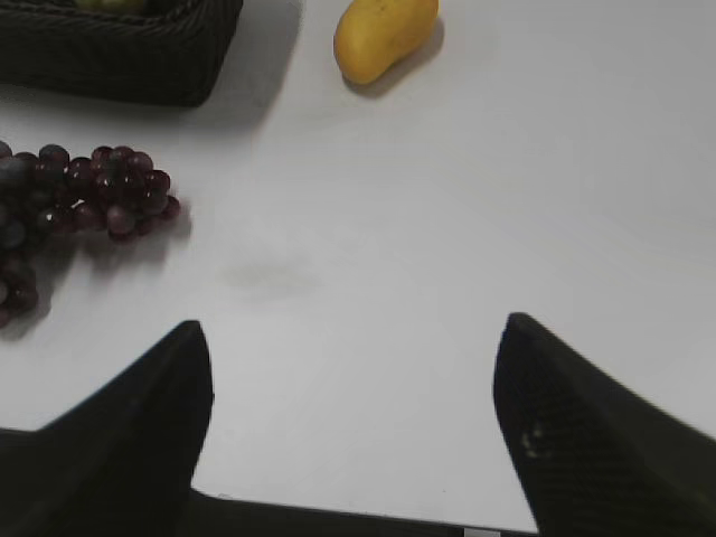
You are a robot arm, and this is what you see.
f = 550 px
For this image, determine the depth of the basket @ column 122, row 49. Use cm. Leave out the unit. 39.1
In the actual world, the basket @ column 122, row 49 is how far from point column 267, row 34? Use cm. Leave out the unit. 16.7
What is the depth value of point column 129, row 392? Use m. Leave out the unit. 0.089
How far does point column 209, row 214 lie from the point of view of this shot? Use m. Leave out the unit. 0.420
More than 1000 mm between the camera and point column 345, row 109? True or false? false
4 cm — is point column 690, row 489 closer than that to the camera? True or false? false
